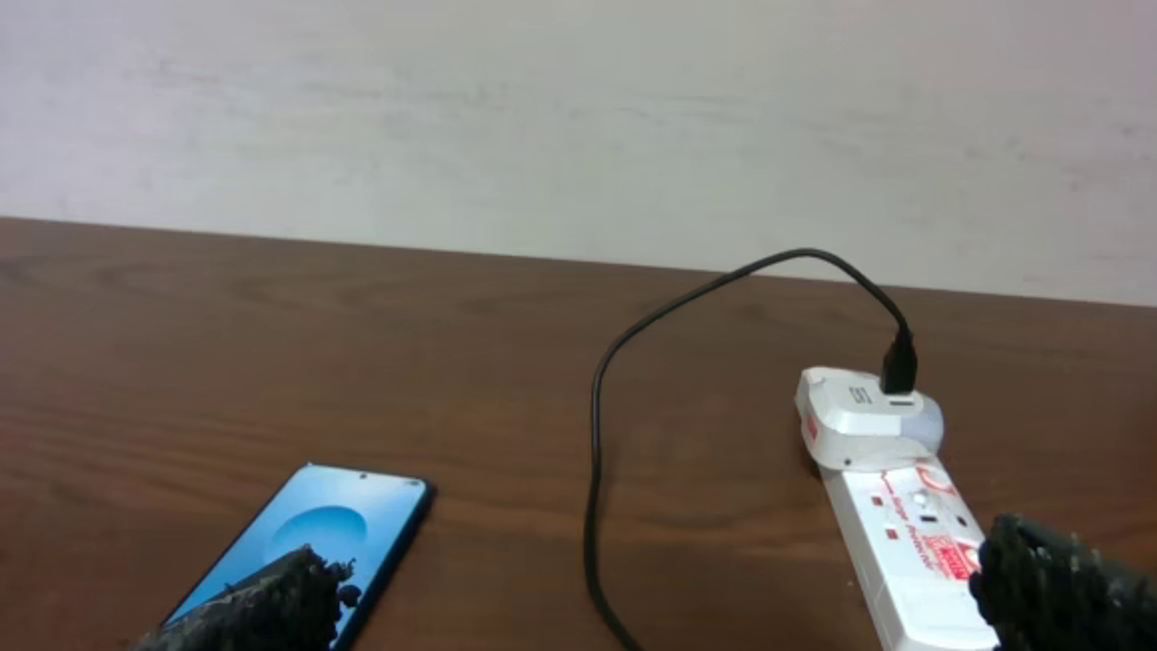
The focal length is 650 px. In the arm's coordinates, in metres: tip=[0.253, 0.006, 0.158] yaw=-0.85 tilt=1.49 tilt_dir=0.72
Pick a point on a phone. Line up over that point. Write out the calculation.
Phone: pixel (340, 510)
Spot straight below the gripper: below the image
Error right in the image ≈ -0.132 m
Error up in the image ≈ 0.172 m
Image right, in the arm's axes = (cos(yaw), sin(yaw)) = (cos(-0.85), sin(-0.85)) = (0.660, -0.751)
Image up, in the arm's axes = (-sin(yaw), cos(yaw)) = (0.751, 0.660)
Move = error right × image right + error up × image up = -0.132 × (0.660, -0.751) + 0.172 × (0.751, 0.660) = (0.042, 0.213) m
Target = tip + move = (0.253, 0.006) + (0.042, 0.213) = (0.295, 0.219) m
Length of the move = √(0.042² + 0.213²) = 0.217 m
Lined up already (within 0.02 m)? 0.217 ≥ 0.02, so no
